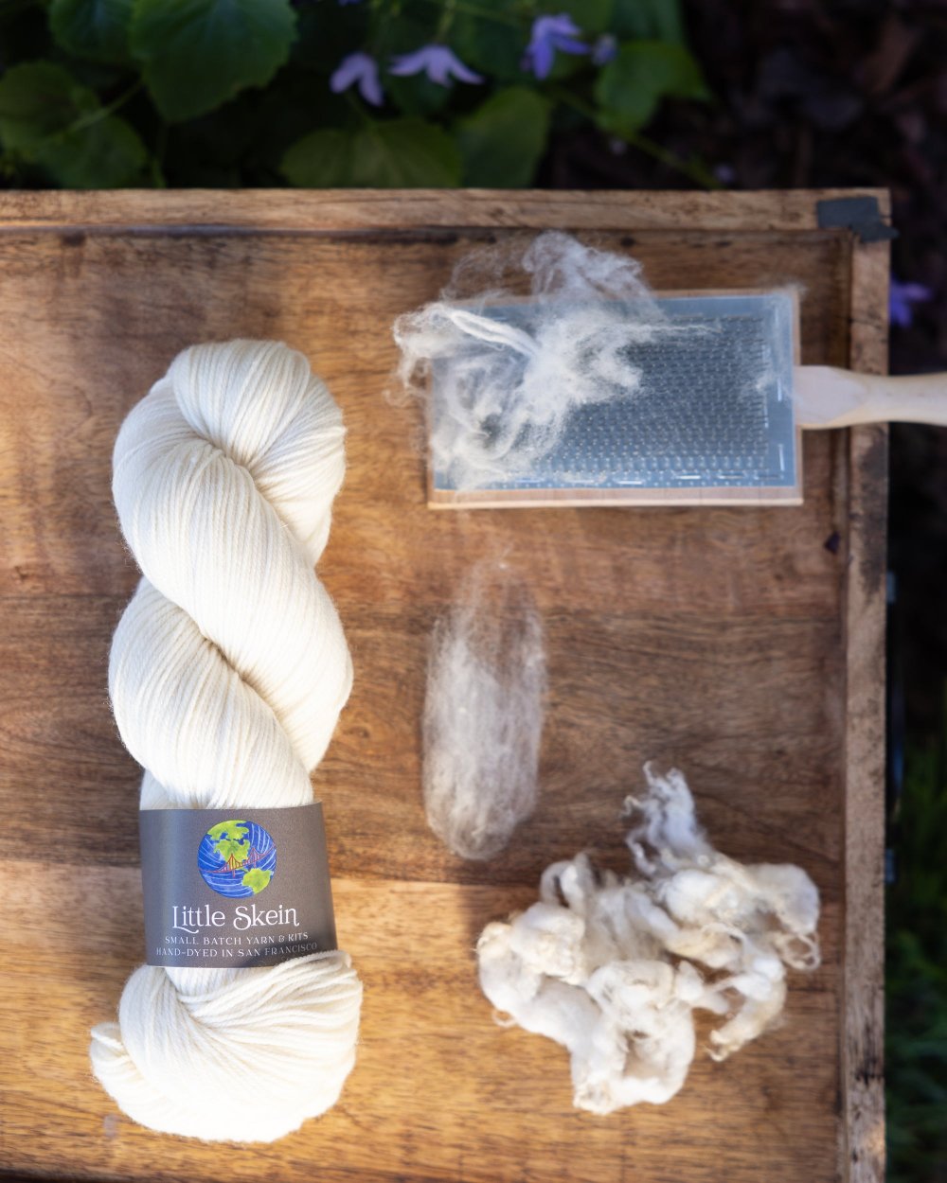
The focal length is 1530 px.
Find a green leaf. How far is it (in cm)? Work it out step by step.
Pixel: (374, 157)
Opposite edges: (284, 160), (459, 155)
Apparent size = sqrt((459 - 284)**2 + (160 - 155)**2) = 175 px
Real size ~ 6.5 cm
Depth = focal length * real size / apparent size = 1530 * 6.5 / 175 = 56.8 cm
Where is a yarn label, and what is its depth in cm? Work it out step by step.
Pixel: (236, 885)
Opposite edges: (143, 883), (330, 888)
Apparent size = sqrt((330 - 143)**2 + (888 - 883)**2) = 187 px
Real size ~ 6.1 cm
Depth = focal length * real size / apparent size = 1530 * 6.1 / 187 = 49.9 cm
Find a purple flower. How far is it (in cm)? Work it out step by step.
Pixel: (435, 65)
Opposite edges: (394, 60), (482, 79)
Apparent size = sqrt((482 - 394)**2 + (79 - 60)**2) = 90 px
Real size ~ 3.2 cm
Depth = focal length * real size / apparent size = 1530 * 3.2 / 90 = 54.4 cm
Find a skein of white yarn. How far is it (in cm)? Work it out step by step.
Pixel: (232, 719)
Opposite edges: (226, 1139), (238, 341)
Apparent size = sqrt((238 - 226)**2 + (1139 - 341)**2) = 798 px
Real size ~ 25.9 cm
Depth = focal length * real size / apparent size = 1530 * 25.9 / 798 = 49.7 cm
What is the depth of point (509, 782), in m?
0.541
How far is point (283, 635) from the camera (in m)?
0.493
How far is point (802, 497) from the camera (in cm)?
53.6
